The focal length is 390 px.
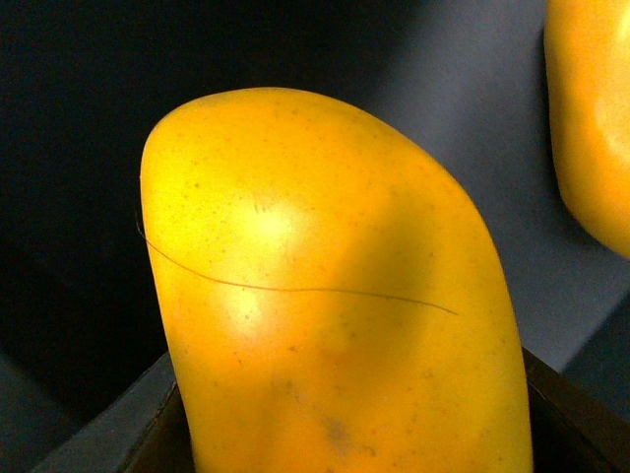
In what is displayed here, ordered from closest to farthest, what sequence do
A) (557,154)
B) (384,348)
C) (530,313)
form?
(384,348), (557,154), (530,313)

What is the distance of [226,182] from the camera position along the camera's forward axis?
6.2 cm

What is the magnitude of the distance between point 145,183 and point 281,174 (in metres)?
0.028

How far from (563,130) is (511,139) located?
32 mm

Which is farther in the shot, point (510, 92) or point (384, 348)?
point (510, 92)

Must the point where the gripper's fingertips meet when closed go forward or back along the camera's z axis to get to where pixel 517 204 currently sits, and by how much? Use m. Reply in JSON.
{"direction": "forward", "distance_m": 0.065}

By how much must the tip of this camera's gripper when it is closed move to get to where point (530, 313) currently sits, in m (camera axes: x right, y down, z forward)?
(0.087, 0.009, 0.072)

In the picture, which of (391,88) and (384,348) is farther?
(391,88)

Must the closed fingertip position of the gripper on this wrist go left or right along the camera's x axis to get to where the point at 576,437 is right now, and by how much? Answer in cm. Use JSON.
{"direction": "right", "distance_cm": 3.5}

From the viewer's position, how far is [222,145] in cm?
6.4

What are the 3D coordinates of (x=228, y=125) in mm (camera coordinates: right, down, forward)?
(-15, -20, 66)

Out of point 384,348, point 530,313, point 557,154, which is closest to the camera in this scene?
point 384,348

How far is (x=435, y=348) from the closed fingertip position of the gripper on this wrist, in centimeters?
4.2

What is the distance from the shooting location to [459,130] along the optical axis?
16.8cm

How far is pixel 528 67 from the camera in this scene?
152 millimetres

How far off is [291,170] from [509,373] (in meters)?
0.049

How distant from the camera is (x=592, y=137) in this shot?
0.121 metres

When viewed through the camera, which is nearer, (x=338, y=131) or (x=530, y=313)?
(x=338, y=131)

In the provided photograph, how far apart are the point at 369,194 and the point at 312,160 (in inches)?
0.42

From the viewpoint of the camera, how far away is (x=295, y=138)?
0.064 metres

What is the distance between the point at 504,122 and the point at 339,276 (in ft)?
0.450

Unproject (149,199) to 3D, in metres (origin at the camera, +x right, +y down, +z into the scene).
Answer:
(-0.029, -0.007, 0.069)

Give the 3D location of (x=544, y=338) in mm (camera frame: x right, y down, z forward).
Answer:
(102, 43, 172)

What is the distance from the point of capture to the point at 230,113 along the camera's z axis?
68mm

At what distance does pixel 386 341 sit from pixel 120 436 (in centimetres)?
4.4

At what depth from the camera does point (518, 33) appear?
0.494 ft

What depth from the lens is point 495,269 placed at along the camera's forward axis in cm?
7.2
